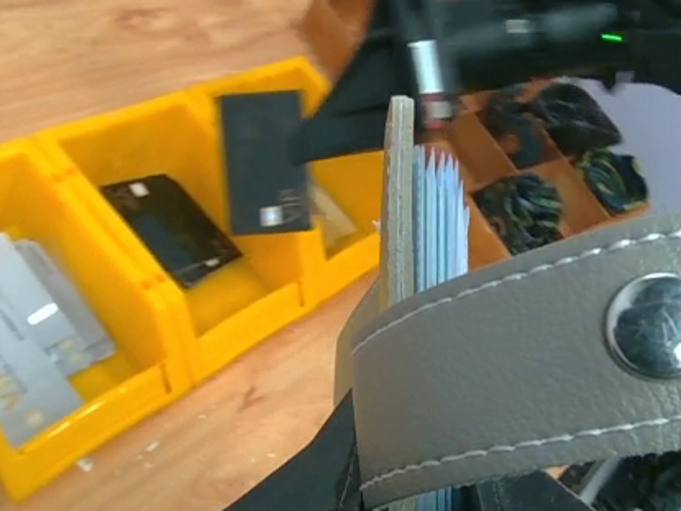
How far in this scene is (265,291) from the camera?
561 mm

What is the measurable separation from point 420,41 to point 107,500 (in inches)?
12.81

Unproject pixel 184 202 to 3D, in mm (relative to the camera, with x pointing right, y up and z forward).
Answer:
(-118, 39, 570)

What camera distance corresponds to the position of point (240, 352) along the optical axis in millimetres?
495

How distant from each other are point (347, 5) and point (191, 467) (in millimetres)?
513

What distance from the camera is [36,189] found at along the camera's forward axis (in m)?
0.469

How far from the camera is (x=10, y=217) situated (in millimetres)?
494

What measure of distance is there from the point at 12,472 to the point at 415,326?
37.7 cm

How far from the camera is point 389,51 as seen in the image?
419 millimetres

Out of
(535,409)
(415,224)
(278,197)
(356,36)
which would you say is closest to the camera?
(535,409)

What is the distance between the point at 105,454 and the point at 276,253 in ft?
0.594

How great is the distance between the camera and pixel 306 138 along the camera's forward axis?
0.435 metres

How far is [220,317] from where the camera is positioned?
534mm

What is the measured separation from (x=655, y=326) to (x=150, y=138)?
0.519 metres

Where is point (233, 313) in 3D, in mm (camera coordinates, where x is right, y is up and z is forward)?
(-78, -44, 540)

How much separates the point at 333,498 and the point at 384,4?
1.204ft

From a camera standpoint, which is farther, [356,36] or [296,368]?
[356,36]

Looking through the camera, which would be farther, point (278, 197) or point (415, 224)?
point (278, 197)

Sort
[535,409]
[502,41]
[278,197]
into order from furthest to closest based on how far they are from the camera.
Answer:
[278,197]
[502,41]
[535,409]

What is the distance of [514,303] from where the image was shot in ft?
0.221

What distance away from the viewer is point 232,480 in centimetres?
47.1

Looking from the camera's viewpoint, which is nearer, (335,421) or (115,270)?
(335,421)

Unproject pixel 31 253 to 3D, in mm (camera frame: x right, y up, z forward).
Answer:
(-201, 0, 495)
